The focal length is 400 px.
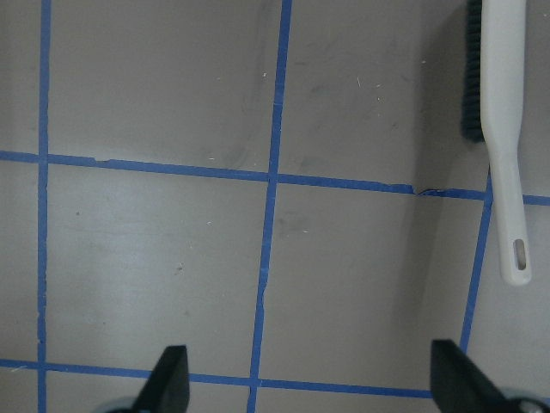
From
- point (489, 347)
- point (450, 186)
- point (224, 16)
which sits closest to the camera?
point (224, 16)

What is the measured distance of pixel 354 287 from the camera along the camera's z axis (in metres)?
0.449

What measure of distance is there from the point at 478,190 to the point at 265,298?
0.858ft

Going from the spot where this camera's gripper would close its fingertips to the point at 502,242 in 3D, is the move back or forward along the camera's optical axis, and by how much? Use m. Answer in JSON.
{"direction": "forward", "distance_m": 0.203}

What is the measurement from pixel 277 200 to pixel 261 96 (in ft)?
0.359

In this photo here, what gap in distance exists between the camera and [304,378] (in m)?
0.466

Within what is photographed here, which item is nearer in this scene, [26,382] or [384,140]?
[384,140]

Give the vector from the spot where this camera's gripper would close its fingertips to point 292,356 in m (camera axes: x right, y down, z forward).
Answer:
(0.007, 0.114, 0.301)

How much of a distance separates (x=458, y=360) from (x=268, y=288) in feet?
1.083

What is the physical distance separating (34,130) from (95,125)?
64mm

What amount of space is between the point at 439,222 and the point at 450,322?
11.8cm

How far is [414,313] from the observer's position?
17.92 inches

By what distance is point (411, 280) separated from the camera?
0.449 meters

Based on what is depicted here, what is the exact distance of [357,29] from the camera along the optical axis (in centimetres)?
40.6

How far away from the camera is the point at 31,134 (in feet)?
1.368

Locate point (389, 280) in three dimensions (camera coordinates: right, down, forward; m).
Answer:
(0.128, 0.082, 0.449)

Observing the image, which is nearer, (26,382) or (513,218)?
(513,218)

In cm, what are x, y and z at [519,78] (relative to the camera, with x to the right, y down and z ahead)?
(22.5, -11.9, 36.7)

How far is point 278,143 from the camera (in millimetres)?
423

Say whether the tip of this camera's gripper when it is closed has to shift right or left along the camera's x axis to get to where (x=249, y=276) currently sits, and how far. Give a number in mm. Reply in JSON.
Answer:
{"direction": "left", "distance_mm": 42}

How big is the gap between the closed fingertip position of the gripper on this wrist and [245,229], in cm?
28.2

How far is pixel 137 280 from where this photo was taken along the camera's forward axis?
443mm

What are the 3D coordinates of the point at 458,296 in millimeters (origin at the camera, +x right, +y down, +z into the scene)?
(207, 100, 453)

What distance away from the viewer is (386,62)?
1.352 ft

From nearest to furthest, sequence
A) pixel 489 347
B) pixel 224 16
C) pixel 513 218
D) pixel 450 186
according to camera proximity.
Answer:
pixel 513 218 → pixel 224 16 → pixel 450 186 → pixel 489 347

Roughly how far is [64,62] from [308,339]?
396 mm

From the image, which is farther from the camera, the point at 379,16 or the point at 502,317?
the point at 502,317
